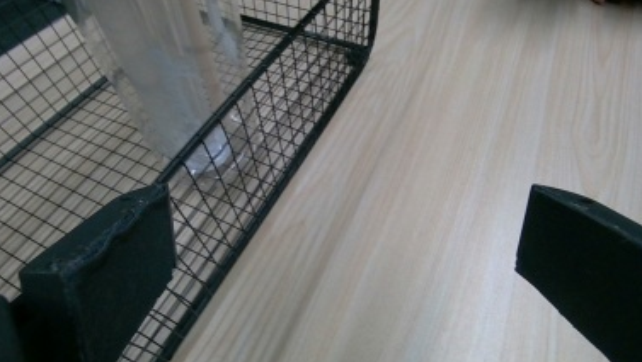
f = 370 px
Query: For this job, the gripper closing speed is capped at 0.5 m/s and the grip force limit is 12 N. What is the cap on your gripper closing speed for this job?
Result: My gripper closing speed is capped at 0.5 m/s.
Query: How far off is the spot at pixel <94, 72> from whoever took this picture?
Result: 34.0 centimetres.
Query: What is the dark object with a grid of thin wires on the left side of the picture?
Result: It is a black wire mesh basket.
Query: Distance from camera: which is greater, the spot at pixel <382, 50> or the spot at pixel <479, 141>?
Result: The spot at pixel <382, 50>.
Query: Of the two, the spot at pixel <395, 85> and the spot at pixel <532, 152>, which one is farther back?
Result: The spot at pixel <395, 85>.
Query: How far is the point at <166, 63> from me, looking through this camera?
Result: 16.5 centimetres.
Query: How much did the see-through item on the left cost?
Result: I can't tell its price.
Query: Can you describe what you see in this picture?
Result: Your dark gripper fingers are above a pale wood-grain surface, next to a black wire basket with something clear and see-through inside.
